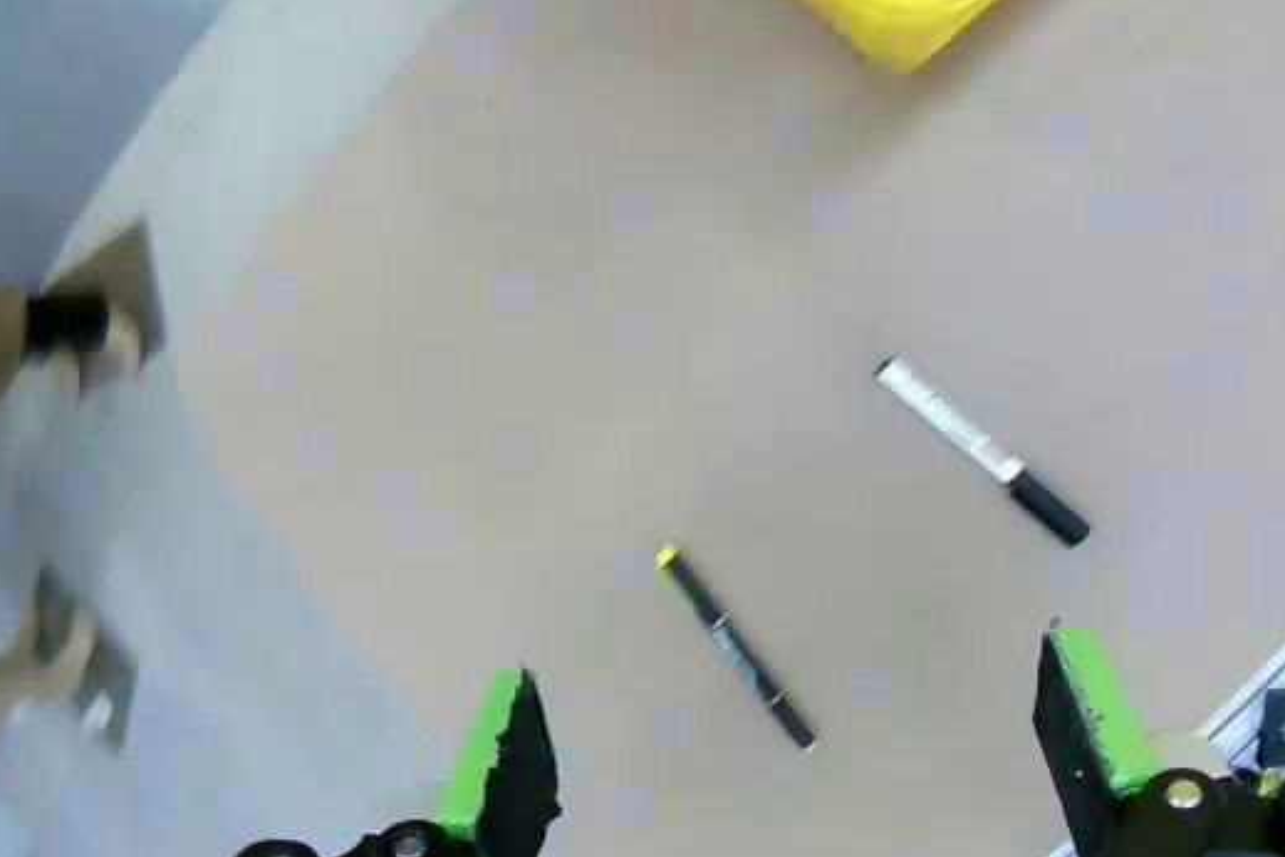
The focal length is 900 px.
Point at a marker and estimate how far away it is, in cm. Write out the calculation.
Location: (669, 558)
Opposite edges: (661, 549), (810, 750)
Size in pixels = √((810 - 661)² + (750 - 549)²) = 250 px
Real size ≈ 13.7 cm
Depth = focal length × real size / size in pixels = 900 × 13.7 / 250 = 49.3 cm
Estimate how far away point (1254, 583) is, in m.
0.42
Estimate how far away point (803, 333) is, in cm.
45.7
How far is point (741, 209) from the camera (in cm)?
45.9
